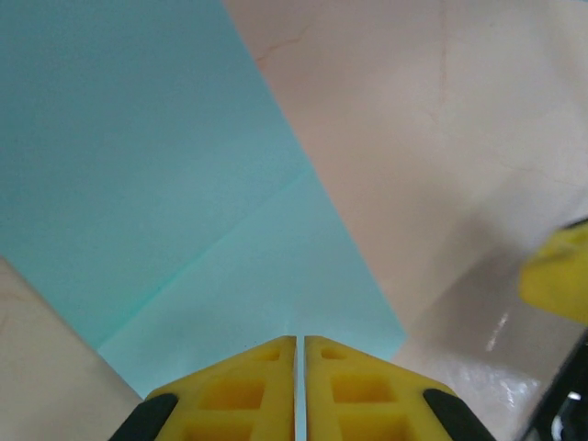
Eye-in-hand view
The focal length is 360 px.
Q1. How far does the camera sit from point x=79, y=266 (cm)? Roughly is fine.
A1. 11

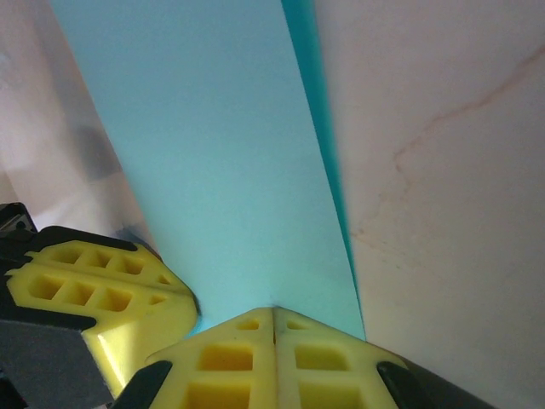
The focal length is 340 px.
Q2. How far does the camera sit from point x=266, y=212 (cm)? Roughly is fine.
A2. 8

